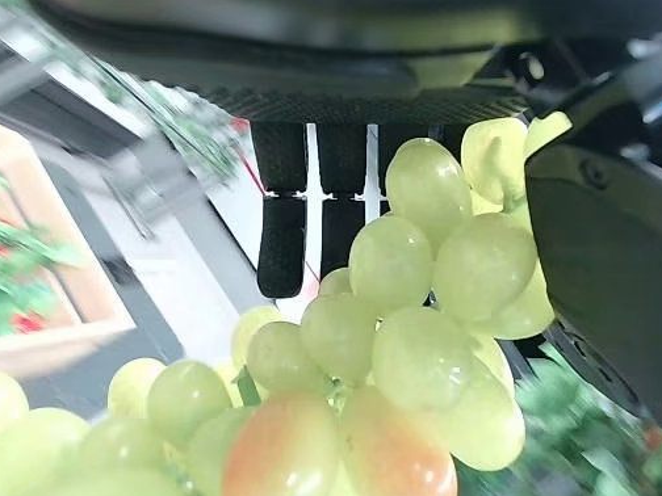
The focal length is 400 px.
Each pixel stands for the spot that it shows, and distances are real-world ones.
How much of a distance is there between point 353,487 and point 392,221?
0.182ft

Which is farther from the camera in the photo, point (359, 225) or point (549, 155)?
point (359, 225)

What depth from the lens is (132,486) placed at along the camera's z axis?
3.15 inches

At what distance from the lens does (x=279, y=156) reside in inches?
5.26

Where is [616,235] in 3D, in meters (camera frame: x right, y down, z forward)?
(0.044, -0.002, 0.058)

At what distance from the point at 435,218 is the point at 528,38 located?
0.160 ft

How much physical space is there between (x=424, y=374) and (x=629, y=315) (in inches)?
1.44

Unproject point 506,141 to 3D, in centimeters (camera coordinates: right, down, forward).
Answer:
(4.2, -2.6, 9.3)

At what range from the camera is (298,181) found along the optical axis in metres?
0.143

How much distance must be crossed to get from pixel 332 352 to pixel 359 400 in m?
0.011

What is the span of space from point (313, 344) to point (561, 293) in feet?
0.174

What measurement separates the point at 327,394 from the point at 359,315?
18mm

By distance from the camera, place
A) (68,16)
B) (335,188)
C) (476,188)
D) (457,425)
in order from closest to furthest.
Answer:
(68,16), (457,425), (476,188), (335,188)

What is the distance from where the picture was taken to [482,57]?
51 mm

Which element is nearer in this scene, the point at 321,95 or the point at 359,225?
the point at 321,95

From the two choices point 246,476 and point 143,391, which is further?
point 143,391

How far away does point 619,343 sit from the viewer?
69mm

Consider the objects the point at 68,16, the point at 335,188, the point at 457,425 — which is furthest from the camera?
the point at 335,188

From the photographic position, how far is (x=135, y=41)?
5.5 cm

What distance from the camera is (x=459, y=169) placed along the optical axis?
0.315ft

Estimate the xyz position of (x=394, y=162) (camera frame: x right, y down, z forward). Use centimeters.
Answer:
(1.7, -2.2, 10.1)

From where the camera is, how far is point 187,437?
0.087 m

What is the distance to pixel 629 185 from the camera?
5.2 centimetres
